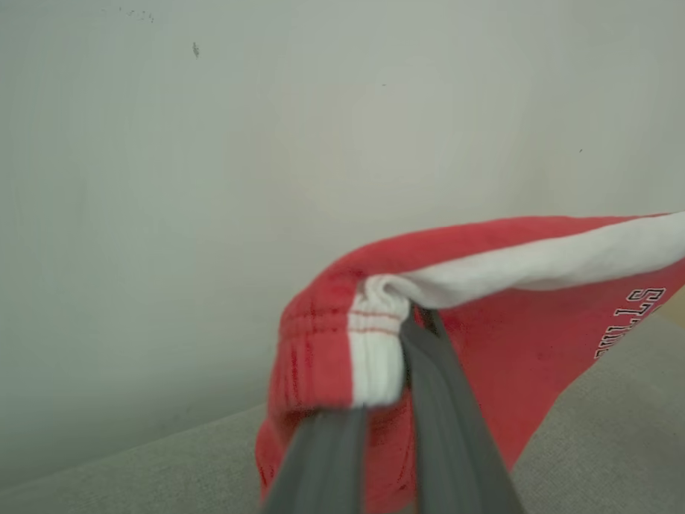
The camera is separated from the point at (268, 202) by 34.9 centimeters.
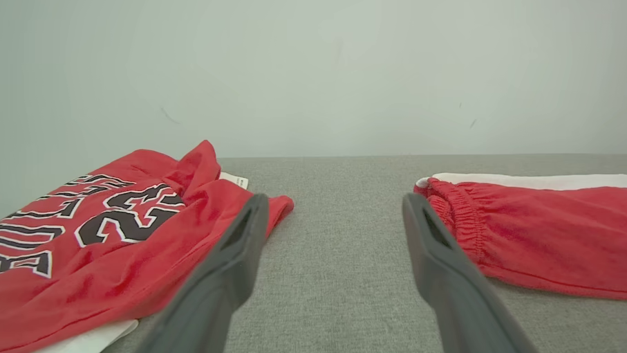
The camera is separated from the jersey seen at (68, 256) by 24.6 centimeters.
